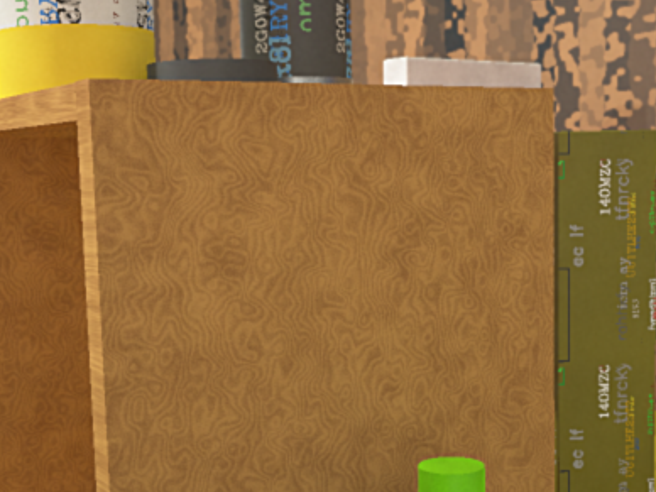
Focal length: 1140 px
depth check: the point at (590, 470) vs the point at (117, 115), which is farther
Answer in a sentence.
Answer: The point at (590, 470) is the farther one.
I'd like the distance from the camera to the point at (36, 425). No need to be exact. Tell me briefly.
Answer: Approximately 72 centimetres.
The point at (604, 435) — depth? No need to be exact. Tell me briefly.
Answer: Somewhere near 64 centimetres.
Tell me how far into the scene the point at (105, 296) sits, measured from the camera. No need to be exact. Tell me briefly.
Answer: About 48 centimetres.
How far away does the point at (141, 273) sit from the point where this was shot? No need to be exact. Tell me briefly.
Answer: Looks like 49 centimetres.
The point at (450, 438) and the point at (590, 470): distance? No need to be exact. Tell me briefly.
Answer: Estimated: 10 centimetres.
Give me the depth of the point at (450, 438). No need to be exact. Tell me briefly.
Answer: Somewhere near 59 centimetres.
